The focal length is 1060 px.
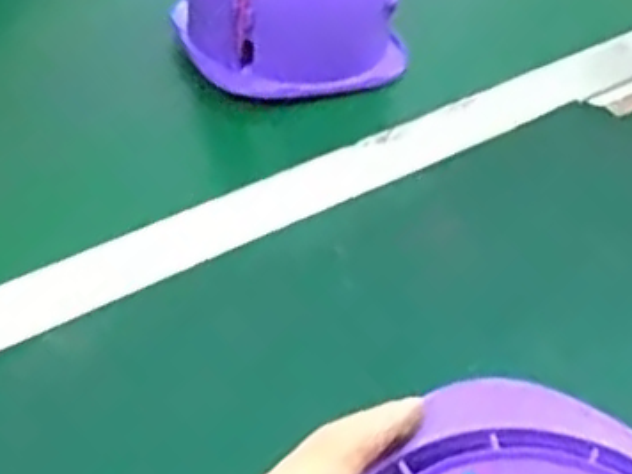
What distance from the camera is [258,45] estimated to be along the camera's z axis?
2.030 feet

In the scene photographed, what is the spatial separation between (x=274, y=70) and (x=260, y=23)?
32 millimetres

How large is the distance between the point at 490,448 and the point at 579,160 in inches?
12.05

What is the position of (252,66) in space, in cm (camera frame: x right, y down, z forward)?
(-3.7, -10.1, 63.2)

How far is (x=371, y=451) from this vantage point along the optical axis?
0.976 ft

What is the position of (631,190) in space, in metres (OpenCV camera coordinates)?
(0.178, -0.026, 0.595)

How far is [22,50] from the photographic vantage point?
0.810 m

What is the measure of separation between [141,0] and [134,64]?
51 millimetres

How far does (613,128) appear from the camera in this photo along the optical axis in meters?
0.614

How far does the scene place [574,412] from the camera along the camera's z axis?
0.335m

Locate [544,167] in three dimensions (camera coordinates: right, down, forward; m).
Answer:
(0.128, -0.039, 0.591)

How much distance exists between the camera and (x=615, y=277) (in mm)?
583

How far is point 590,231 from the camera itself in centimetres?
58.7

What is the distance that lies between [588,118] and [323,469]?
1.276 ft

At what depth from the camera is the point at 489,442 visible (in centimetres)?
32.8

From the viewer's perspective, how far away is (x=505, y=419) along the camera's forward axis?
0.336m
